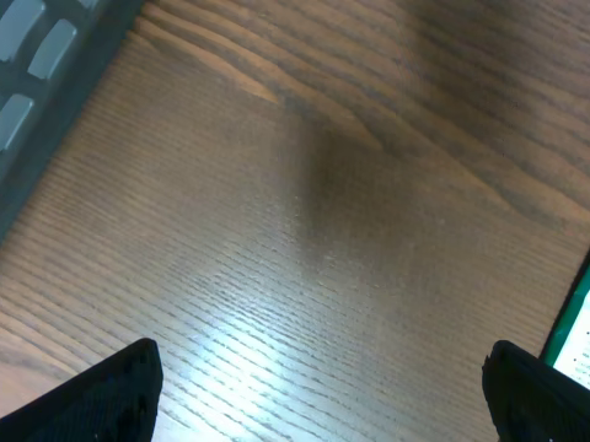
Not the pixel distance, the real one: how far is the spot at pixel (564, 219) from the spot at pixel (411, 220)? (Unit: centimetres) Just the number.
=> 8.1
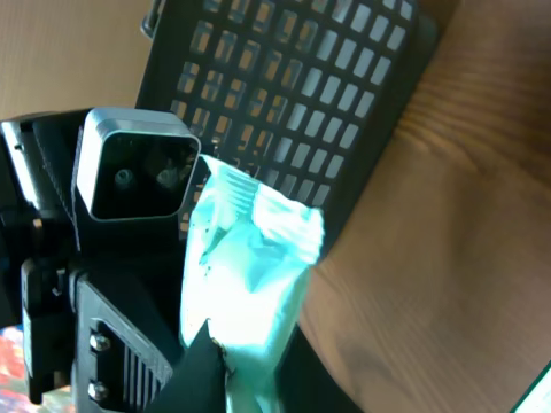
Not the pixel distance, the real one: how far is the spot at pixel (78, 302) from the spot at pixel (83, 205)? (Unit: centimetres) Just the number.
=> 3.9
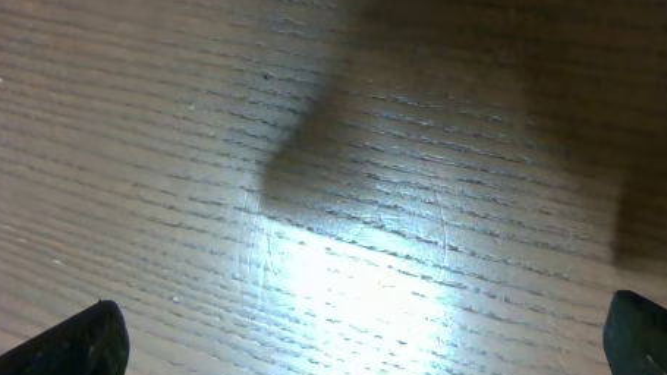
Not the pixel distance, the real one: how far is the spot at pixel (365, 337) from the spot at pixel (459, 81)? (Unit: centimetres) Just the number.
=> 7.3
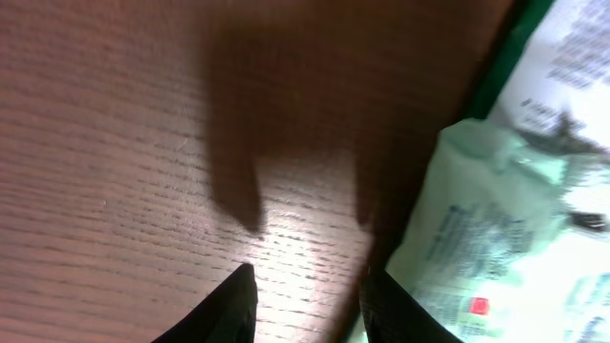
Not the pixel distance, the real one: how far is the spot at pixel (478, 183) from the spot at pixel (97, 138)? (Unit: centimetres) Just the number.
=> 11.0
